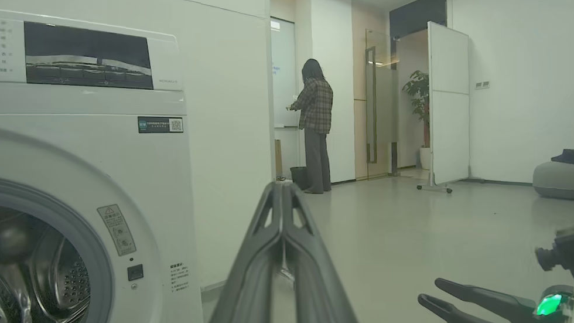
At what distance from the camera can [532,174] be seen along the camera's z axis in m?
3.011

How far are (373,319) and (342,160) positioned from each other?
103.86 inches

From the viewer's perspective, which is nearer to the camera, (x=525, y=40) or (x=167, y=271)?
(x=167, y=271)

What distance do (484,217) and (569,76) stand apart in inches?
69.54

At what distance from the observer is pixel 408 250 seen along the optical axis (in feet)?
5.417

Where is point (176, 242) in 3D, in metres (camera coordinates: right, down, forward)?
(-0.179, 0.133, 0.457)

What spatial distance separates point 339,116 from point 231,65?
100.15 inches

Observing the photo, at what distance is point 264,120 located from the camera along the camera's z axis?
1242 millimetres

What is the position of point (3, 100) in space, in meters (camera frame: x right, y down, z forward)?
(-0.342, -0.074, 0.321)

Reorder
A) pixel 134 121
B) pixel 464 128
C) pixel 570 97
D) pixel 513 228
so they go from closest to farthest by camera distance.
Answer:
pixel 134 121, pixel 513 228, pixel 570 97, pixel 464 128

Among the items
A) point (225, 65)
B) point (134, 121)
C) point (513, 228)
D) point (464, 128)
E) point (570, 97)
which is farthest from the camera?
point (464, 128)

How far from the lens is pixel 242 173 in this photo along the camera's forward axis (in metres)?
1.205

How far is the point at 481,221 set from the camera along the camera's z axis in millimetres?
2105

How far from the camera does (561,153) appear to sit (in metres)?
2.784

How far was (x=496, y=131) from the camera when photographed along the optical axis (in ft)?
10.554

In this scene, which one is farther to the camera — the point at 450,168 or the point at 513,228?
the point at 450,168

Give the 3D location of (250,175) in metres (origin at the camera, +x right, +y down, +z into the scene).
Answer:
(-0.159, 0.064, 1.229)

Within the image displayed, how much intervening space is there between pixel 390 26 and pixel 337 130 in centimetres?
173.2

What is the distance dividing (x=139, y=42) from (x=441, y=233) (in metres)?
2.047

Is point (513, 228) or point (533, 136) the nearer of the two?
point (513, 228)

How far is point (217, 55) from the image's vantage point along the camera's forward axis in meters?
1.080

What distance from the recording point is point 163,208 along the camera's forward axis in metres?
0.440

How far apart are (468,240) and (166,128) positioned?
1934mm
